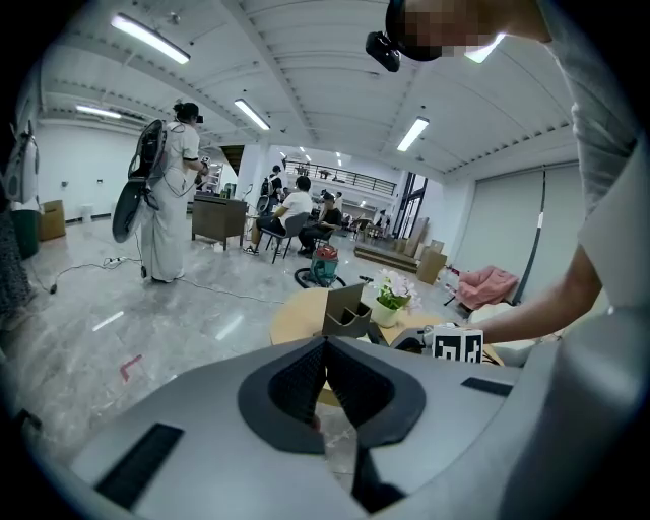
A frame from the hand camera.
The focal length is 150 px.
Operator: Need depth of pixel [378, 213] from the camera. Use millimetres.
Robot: Around 4771 mm.
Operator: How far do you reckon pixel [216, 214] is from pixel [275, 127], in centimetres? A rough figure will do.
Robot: Around 310 cm.
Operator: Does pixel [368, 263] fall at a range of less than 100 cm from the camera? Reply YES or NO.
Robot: NO.
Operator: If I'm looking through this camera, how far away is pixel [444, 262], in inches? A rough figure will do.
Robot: Around 112 in.
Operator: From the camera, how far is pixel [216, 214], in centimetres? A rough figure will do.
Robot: Around 194 cm.
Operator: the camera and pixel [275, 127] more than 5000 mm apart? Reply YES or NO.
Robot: NO.
